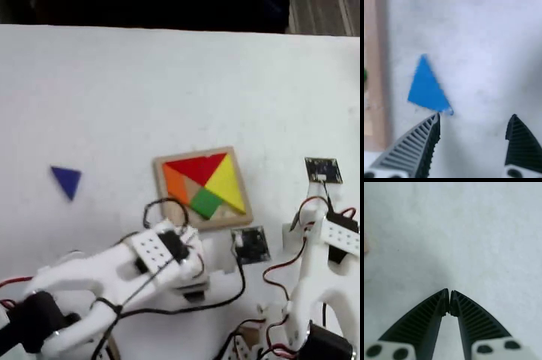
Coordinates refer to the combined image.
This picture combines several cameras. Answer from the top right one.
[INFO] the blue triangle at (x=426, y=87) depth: 117 millimeters
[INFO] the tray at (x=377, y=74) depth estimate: 118 millimeters
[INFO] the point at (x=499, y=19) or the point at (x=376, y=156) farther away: The point at (x=376, y=156)
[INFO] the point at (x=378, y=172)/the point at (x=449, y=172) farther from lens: The point at (x=449, y=172)
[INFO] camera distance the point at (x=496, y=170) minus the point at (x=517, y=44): 22 millimeters
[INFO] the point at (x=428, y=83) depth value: 117 millimeters
